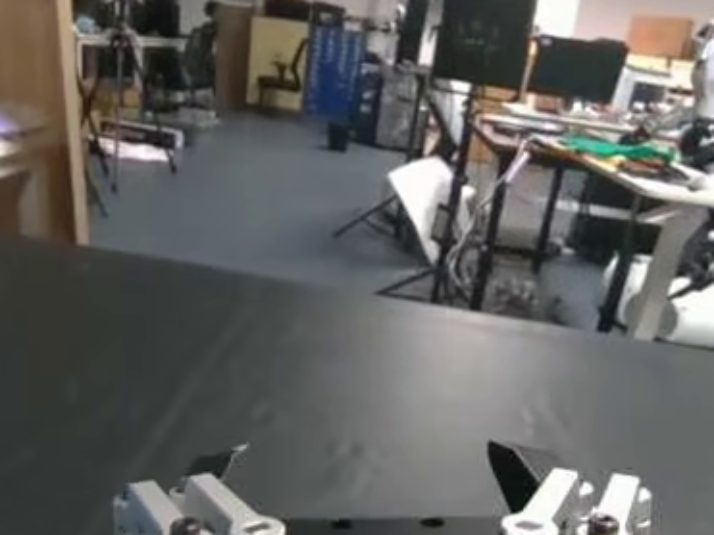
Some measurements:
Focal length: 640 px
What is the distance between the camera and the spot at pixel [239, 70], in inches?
273.5 inches
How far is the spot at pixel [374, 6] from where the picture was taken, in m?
6.784 metres
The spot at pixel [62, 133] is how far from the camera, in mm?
1084 millimetres
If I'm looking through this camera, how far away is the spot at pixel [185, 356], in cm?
46.7 centimetres
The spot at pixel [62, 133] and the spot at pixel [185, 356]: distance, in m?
0.778 metres
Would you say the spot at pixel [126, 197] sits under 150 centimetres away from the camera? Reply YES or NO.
NO
